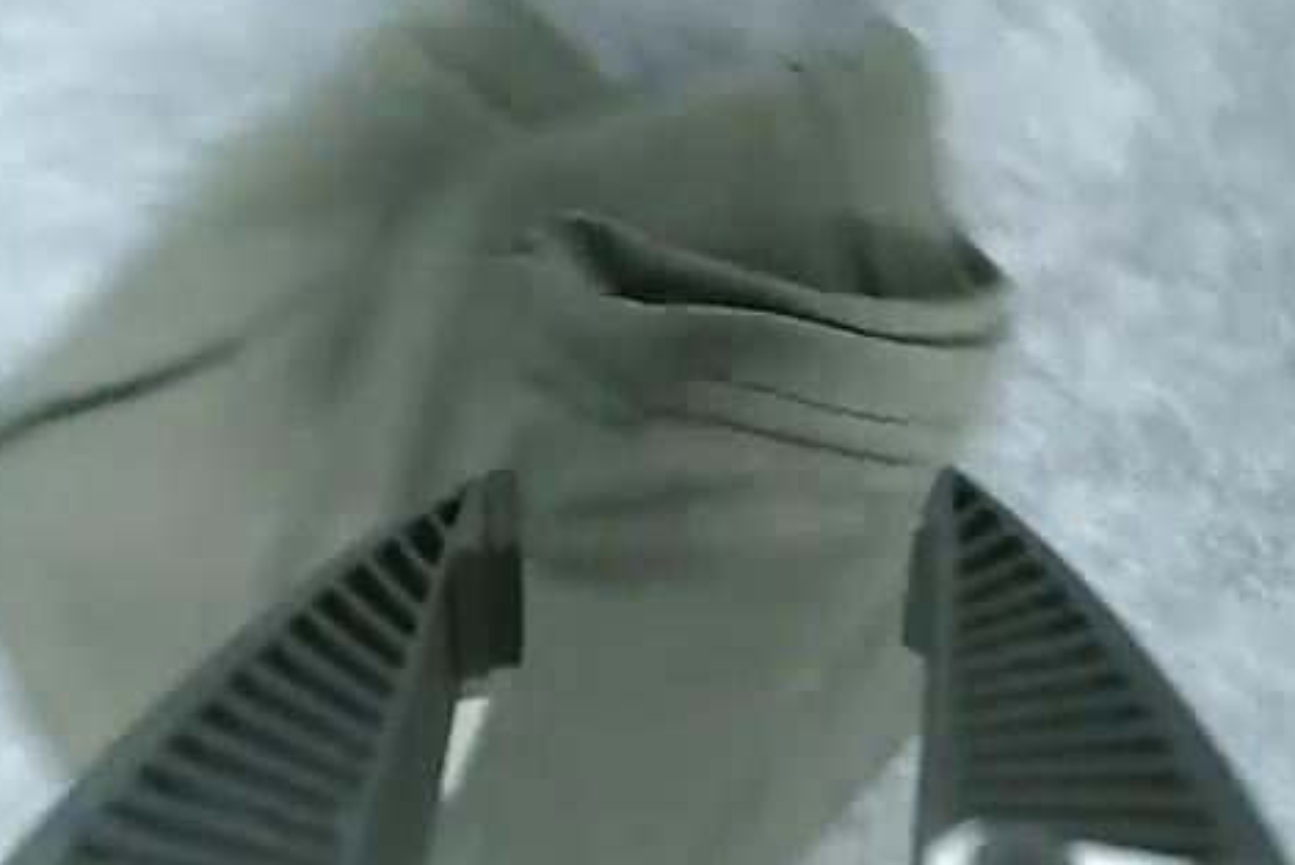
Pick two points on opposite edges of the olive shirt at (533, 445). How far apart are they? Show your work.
True size ≈ 15.4 cm
Opposite edges: (244, 142), (859, 788)
Size in the image = √((859 − 244)² + (788 − 142)²) = 892 px
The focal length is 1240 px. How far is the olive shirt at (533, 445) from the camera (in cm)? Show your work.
Depth = focal length × true size / size in the image = 1240 × 15.4 / 892 = 21.4 cm
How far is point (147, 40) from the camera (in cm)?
23.0
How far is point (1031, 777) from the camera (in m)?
0.09
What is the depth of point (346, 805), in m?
0.09
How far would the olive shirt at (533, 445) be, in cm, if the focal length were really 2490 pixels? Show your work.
Depth = focal length × true size / size in the image = 2490 × 15.4 / 892 = 43.0 cm
